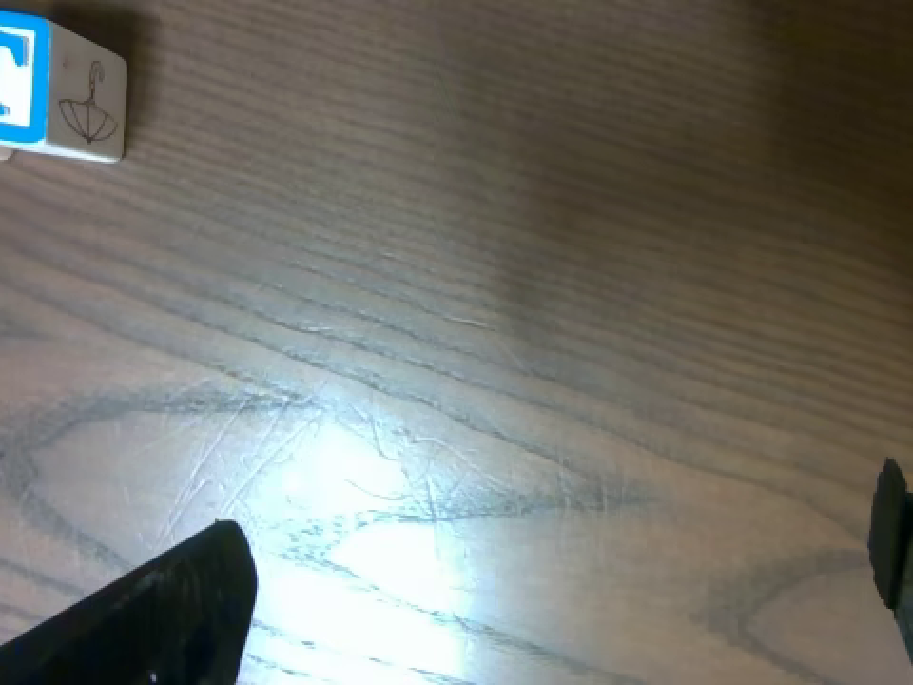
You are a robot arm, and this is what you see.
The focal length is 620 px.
Q: If the hand keeps moving straight where it points, how far until the fingertips are level with the block located at (37, 84)?
A: Still 8.7 cm.
Q: You're looking through the wrist camera. How would you move to aim straight at the block located at (37, 84)?
A: The offset is 12.4 cm left and 6.6 cm up.
